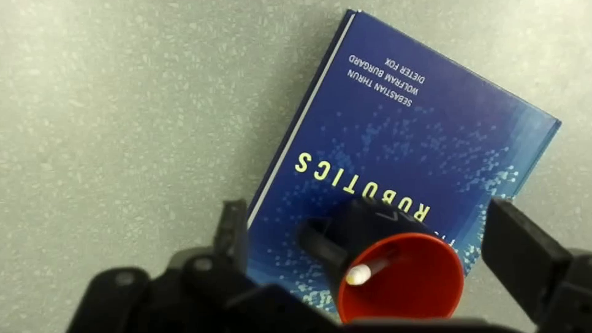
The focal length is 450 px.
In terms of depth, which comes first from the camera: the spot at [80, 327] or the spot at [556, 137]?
The spot at [80, 327]

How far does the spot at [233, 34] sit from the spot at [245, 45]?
12 millimeters

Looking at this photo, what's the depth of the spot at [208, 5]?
335 millimeters

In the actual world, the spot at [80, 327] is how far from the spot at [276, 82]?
292 millimeters

